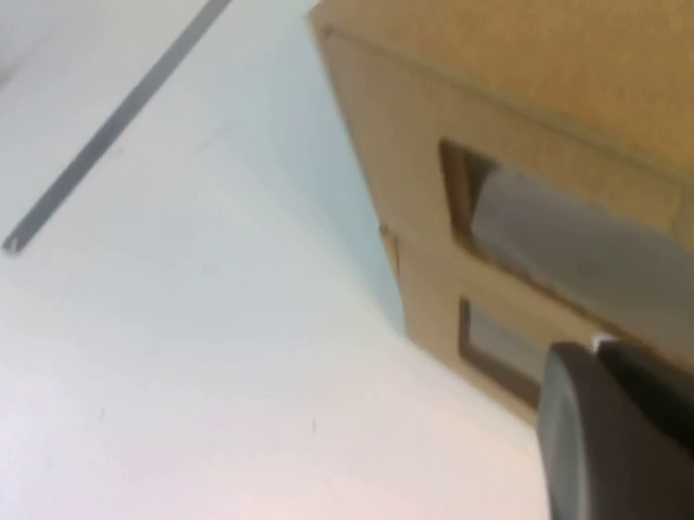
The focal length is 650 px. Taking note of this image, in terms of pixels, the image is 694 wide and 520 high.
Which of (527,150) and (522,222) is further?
(522,222)

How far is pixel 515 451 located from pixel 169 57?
1.841ft

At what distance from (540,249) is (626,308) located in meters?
0.04

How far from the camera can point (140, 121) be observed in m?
0.70

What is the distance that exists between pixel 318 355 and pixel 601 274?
0.28m

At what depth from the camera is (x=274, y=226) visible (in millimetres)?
577

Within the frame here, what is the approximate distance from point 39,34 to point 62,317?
0.43m

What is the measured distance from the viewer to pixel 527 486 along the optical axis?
0.42 metres

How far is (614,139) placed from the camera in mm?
182

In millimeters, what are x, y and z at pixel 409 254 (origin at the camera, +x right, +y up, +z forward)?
(38, 7, 352)

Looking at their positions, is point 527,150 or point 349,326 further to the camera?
point 349,326

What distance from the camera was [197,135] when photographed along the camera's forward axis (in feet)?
2.18

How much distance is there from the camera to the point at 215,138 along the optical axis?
657mm

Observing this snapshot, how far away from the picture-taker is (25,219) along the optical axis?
650 mm

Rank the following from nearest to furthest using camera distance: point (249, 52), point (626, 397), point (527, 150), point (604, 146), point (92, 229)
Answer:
point (626, 397), point (604, 146), point (527, 150), point (92, 229), point (249, 52)

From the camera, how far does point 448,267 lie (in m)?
0.33

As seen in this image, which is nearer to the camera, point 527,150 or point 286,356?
point 527,150

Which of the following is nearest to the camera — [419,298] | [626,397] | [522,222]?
[626,397]

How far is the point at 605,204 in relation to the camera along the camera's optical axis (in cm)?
20.1

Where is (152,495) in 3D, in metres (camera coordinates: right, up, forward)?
(-0.133, -0.164, 0.473)

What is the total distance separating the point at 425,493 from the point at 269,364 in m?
0.15

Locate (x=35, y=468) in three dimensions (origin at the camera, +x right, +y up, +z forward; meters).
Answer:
(-0.232, -0.155, 0.507)

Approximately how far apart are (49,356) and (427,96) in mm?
454
